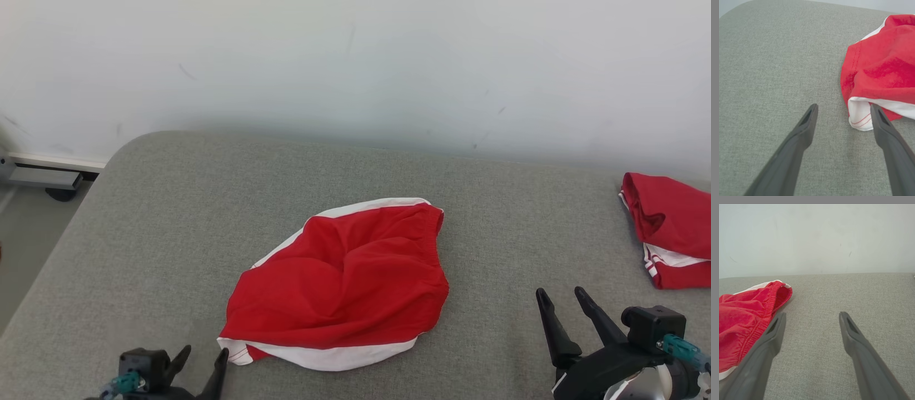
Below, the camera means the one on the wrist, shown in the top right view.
1. From where this photo was taken, how far away is the garment seen at <914, 65>? Use centimeters. No need to be exact. Tell me briefly.
Depth: 12 cm.
2. Judging from the image, how far is point <850, 95> from the garment seen at <914, 65>? Use centimeters. No need to be exact. Answer in a sentence.
It comes to 7 cm.
3. Point <850, 95> is how far from the camera? Use centimeters. No need to be exact. Tell me briefly.
13 cm or so.
4. How far does point <791, 54> lie from the point of view of this shot? Use centimeters. No need to be exact. Answer in a sentence.
That's 20 cm.
5. camera-to-point <870, 92> minus camera-to-point <804, 135>? Use centimeters. No need to be exact. Answer in a sentence.
My estimate is 3 cm.
6. From where this photo was taken, how far away is point <784, 8>? Use centimeters. No need to be exact. Answer in a sentence.
It's 30 cm away.
